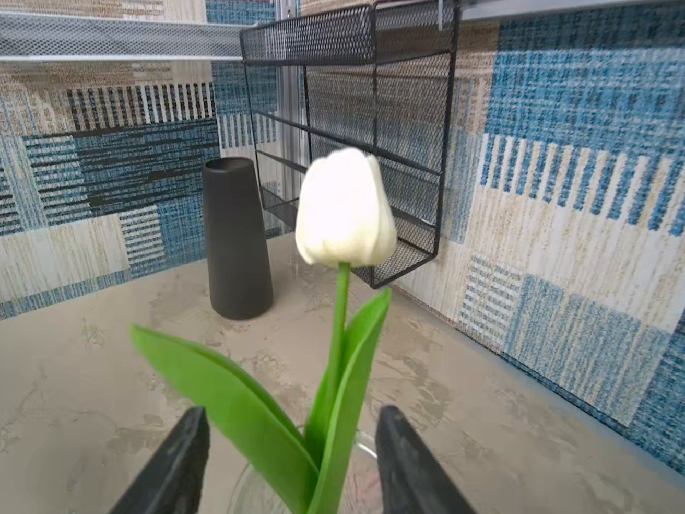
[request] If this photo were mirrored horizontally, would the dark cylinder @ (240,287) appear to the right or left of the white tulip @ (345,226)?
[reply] right
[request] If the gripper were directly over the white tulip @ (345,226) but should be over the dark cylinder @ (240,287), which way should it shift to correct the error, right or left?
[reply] left
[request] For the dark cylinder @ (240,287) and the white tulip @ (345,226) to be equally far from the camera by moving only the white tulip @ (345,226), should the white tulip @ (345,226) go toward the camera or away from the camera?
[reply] away from the camera
